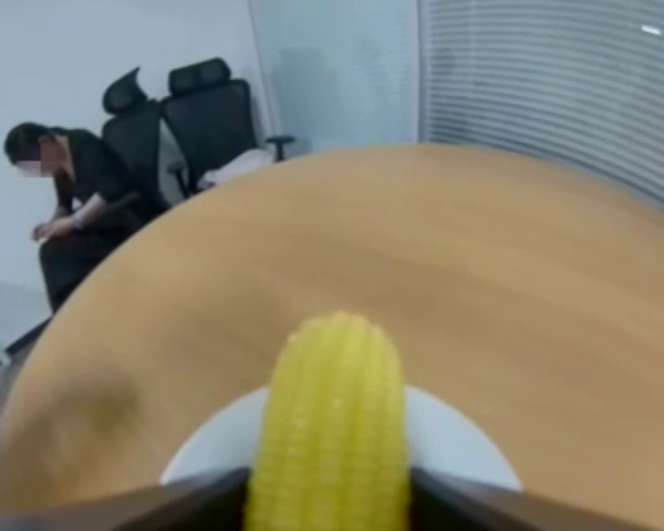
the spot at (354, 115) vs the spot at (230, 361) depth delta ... 0.972 meters.
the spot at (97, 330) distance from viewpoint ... 0.192 meters.
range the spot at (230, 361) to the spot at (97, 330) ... 0.146 meters.
